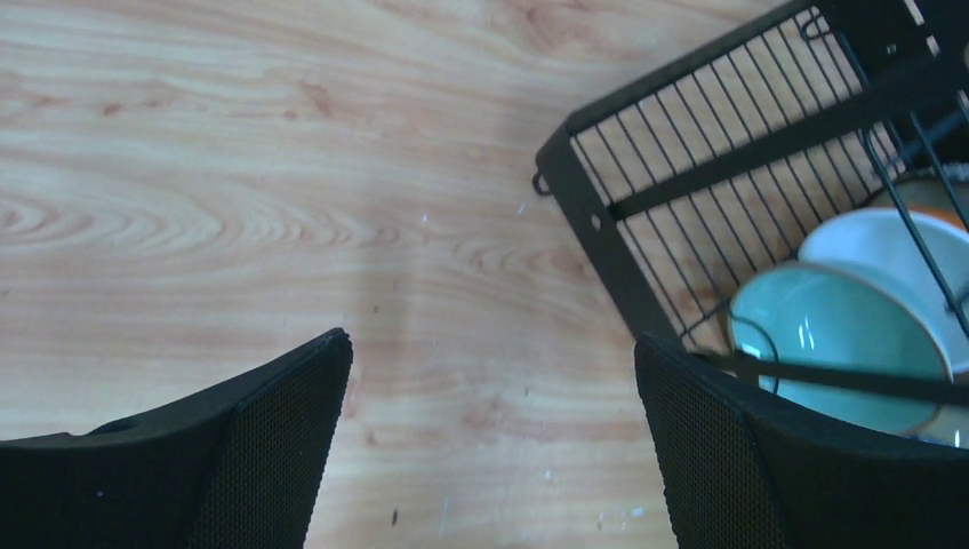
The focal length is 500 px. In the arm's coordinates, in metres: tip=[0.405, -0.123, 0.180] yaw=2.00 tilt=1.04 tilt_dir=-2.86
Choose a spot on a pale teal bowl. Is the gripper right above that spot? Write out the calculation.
Pale teal bowl: pixel (813, 317)
Spot straight below the gripper: (429, 347)
Offset right in the picture ≈ 0.231 m
Offset up in the picture ≈ 0.023 m
Picture right, in the arm's axes = (cos(yaw), sin(yaw)) = (cos(2.00), sin(2.00)) = (-0.416, 0.909)
Picture up, in the arm's axes = (-sin(yaw), cos(yaw)) = (-0.909, -0.416)
Move = offset right × picture right + offset up × picture up = 0.231 × (-0.416, 0.909) + 0.023 × (-0.909, -0.416) = (-0.117, 0.200) m
Target = tip + move = (0.405, -0.123) + (-0.117, 0.200) = (0.288, 0.077) m
Distance to move = √((-0.117)² + 0.200²) = 0.232 m
Lined up (within 0.02 m)? 0.232 ≥ 0.02, so no
